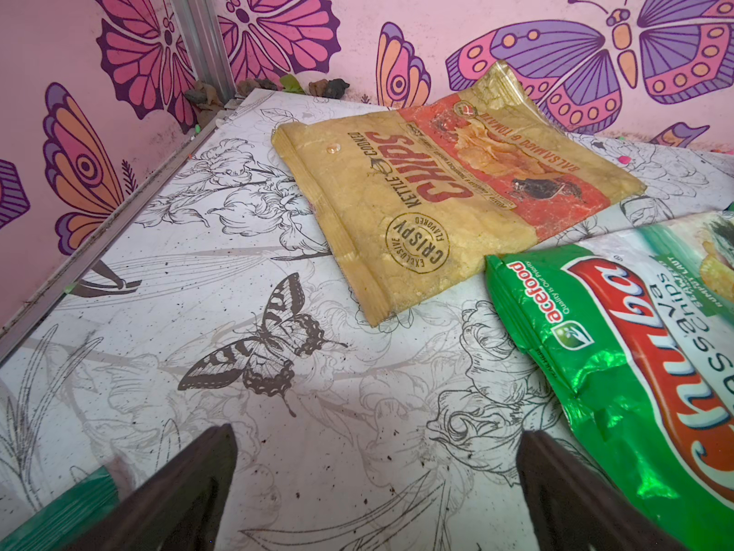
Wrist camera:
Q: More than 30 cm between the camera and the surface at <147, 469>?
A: No.
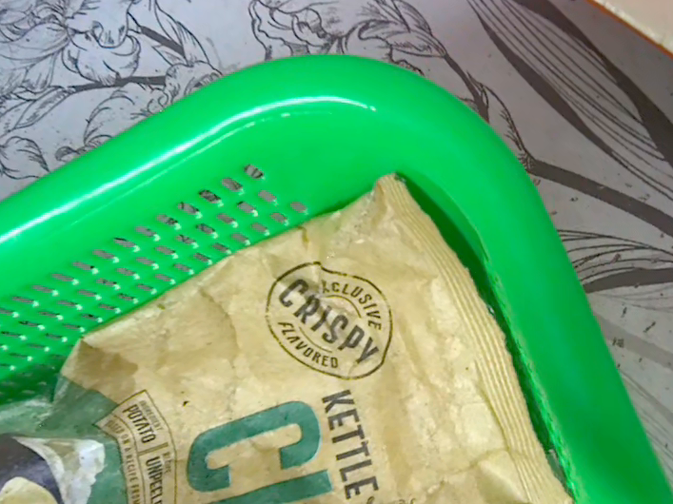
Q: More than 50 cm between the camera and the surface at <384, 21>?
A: No.
